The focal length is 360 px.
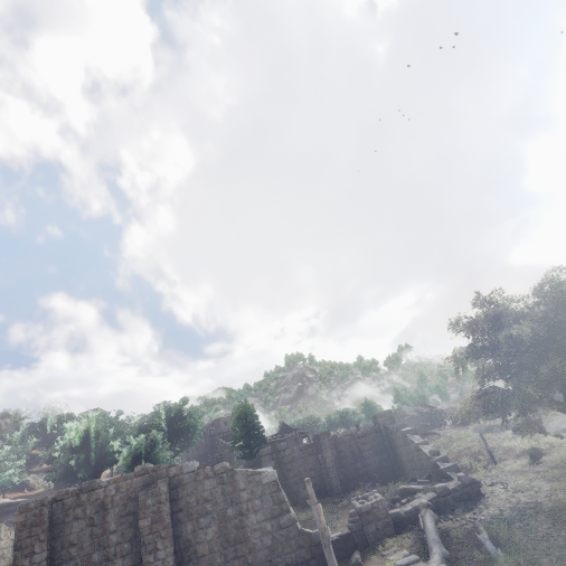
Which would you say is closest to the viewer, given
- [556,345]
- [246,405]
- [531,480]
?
[556,345]

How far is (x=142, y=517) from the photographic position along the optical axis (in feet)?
52.3

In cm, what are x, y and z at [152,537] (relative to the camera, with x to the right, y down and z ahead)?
(-547, 1089, 1560)

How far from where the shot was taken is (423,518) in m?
15.1

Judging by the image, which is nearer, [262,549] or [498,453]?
[262,549]

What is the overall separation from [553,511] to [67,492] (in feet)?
66.8

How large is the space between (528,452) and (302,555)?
1652cm

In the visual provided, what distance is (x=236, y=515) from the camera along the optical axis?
16.3 m

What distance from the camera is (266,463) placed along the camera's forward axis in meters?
24.6

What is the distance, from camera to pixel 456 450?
91.3 ft

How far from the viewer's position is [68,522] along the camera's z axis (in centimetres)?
1621

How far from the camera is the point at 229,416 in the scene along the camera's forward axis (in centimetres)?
7894

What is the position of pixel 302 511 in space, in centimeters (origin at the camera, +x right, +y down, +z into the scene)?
(131, 1432, 2235)

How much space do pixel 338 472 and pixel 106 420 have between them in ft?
137

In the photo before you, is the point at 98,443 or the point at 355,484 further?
the point at 98,443

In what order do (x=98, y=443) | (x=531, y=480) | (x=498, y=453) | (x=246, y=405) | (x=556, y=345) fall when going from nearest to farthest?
(x=556, y=345), (x=531, y=480), (x=498, y=453), (x=246, y=405), (x=98, y=443)

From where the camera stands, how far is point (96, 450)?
172 ft

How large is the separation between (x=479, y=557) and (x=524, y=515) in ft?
11.8

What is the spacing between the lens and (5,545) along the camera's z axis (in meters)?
23.0

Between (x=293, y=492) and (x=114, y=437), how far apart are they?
1493 inches

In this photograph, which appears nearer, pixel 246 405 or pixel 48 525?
pixel 48 525

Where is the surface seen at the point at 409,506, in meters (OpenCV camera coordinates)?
(6.00, 10.51, 16.57)

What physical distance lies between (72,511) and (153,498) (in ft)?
11.9
